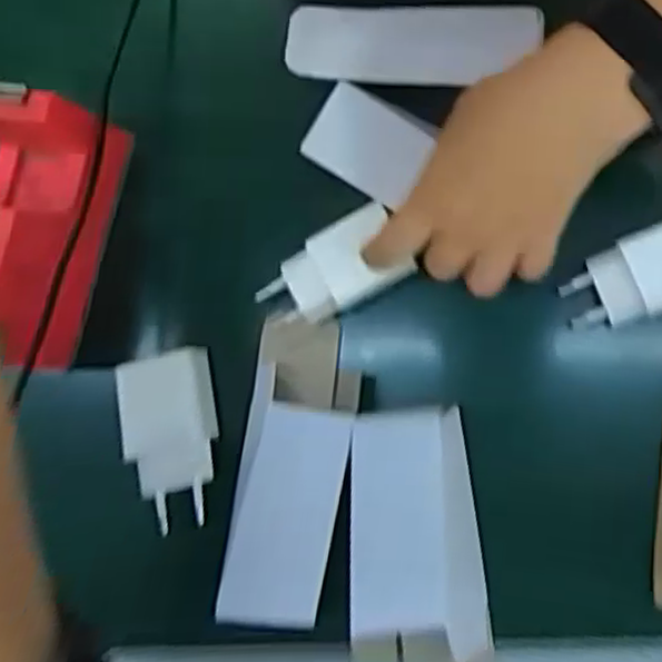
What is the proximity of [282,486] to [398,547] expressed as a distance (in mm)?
61

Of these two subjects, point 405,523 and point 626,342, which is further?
point 626,342

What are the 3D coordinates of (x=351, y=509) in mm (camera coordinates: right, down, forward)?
(13, 76, 383)

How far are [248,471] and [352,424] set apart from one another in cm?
5.3

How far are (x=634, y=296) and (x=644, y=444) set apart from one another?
0.475m

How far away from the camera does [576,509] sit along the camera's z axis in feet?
2.604

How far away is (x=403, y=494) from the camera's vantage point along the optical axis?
374mm

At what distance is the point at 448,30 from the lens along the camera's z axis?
378 millimetres

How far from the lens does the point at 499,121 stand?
304 millimetres

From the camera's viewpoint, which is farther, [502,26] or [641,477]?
[641,477]

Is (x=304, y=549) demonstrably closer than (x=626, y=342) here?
Yes

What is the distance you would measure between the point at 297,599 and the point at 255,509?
0.140ft

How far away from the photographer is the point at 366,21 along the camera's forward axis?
1.271 feet

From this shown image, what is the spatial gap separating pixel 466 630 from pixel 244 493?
0.388ft

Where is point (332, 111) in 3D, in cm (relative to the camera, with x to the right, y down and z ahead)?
(0.0, -11.5, 39.5)

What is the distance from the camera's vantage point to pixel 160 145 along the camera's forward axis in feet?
1.531

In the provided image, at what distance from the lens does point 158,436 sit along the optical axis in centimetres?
41.7

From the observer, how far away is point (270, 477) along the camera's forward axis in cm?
39.4

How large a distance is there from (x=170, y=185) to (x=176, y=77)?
0.213ft

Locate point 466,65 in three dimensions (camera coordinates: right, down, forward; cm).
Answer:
(7.0, -14.0, 38.2)

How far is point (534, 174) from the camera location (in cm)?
31.0
